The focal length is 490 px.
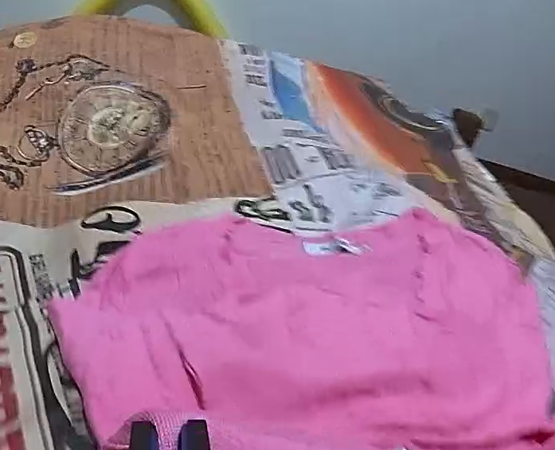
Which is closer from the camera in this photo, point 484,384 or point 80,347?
point 80,347

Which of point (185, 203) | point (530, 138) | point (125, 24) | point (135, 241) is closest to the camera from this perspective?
point (135, 241)

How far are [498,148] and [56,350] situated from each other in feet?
6.576

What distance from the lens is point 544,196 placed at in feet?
6.782

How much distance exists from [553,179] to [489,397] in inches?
85.63

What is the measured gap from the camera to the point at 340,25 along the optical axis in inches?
57.72

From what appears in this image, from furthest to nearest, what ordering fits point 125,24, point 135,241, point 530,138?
point 530,138
point 125,24
point 135,241

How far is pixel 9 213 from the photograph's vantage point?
41.8cm

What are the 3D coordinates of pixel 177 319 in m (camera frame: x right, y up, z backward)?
(-0.060, -0.057, -0.291)

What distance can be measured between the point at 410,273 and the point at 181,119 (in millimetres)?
301

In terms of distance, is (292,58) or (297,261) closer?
(297,261)

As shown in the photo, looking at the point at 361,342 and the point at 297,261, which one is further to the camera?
the point at 297,261

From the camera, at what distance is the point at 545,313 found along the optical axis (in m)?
0.400

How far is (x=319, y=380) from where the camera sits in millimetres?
267

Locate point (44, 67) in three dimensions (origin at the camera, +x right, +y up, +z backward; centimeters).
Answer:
(-27.6, 20.8, -54.2)

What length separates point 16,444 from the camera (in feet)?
0.675

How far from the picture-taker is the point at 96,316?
0.290 m

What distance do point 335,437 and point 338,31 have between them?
4.736 feet

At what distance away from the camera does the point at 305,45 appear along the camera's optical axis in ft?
4.899

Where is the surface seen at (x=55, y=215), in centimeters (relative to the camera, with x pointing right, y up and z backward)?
(-21.4, 1.5, -44.4)

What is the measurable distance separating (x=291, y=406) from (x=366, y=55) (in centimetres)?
149.2

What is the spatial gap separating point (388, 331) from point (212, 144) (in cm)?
30.2

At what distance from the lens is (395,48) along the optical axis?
1.551 m
